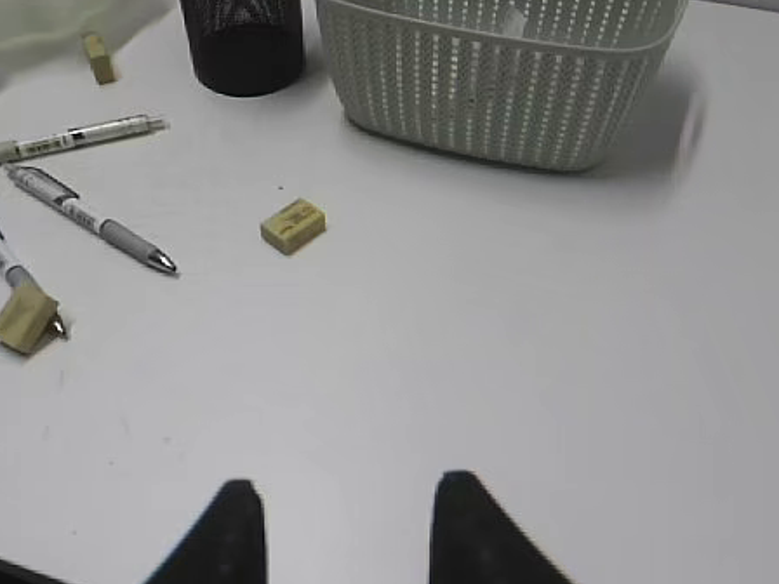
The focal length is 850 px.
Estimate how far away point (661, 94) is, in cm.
55.6
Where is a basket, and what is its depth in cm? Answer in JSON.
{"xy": [494, 66], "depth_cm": 45.5}
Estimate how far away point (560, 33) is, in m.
0.57
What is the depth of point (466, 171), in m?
0.51
